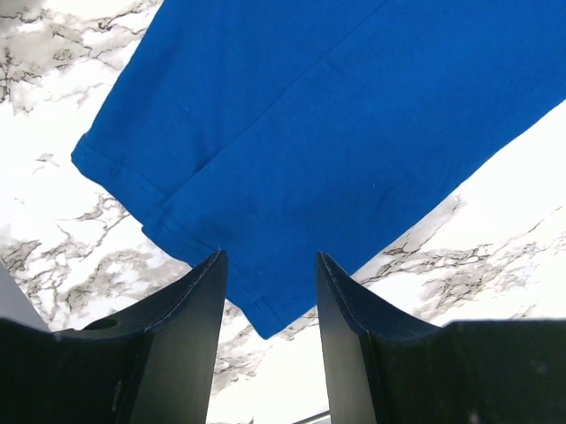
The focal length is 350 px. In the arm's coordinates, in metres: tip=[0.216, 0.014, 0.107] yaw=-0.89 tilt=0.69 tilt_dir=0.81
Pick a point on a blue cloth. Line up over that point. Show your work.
Blue cloth: at (274, 132)
Going straight down, the gripper lands at: (290, 217)
Error right in the picture: about -0.010 m
Error up in the picture: about 0.057 m
Picture right, in the arm's axes = (cos(yaw), sin(yaw)) = (cos(-0.89), sin(-0.89)) = (0.629, -0.777)
Picture up, in the arm's axes = (-sin(yaw), cos(yaw)) = (0.777, 0.629)
Move = error right * picture right + error up * picture up = -0.010 * (0.629, -0.777) + 0.057 * (0.777, 0.629) = (0.038, 0.044) m
New position = tip + move = (0.216, 0.014) + (0.038, 0.044) = (0.254, 0.058) m
Length of the move = sqrt(0.038^2 + 0.044^2) = 0.058 m
Lined up before the move (within 0.02 m)? 0.058 >= 0.02, so no
